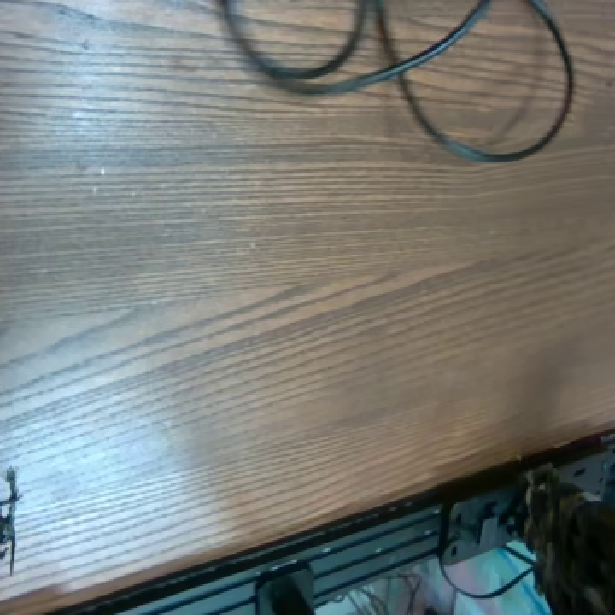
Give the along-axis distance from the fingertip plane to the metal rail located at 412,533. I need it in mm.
267 mm.
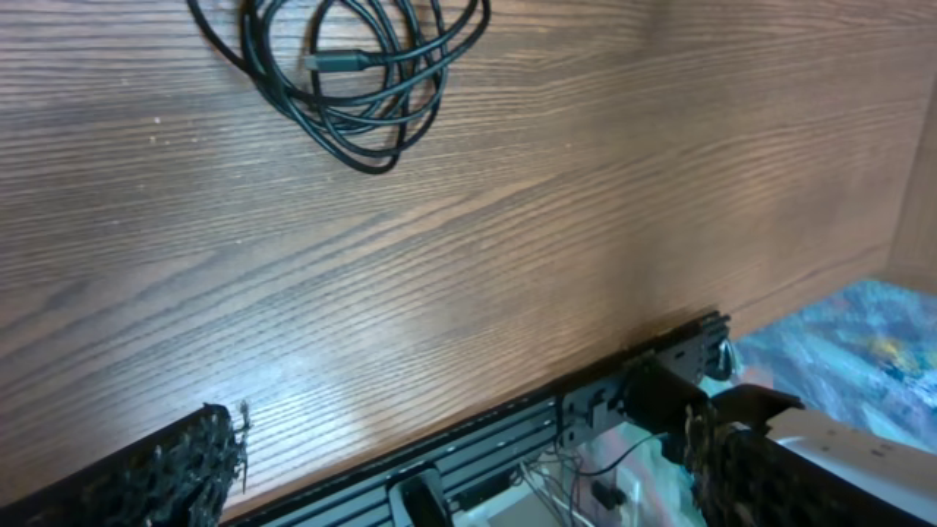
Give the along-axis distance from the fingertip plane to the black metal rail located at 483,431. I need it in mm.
245 mm.
